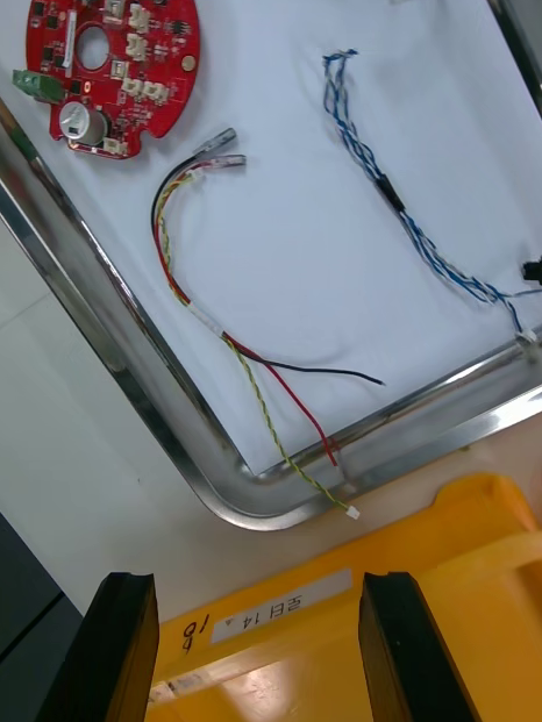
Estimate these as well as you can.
The distance from the camera to the point at 87,91 is 21.5 centimetres.
The estimated depth of the point at 446,427 from the camera is 22.7 centimetres.
Straight-line distance, the point at 65,471 to the point at 446,427: 22.8 centimetres.
From the lens, the point at 464,395 is about 23.5 centimetres away.
From the viewpoint of this photo, the point at 65,471 is 28.7 centimetres away.
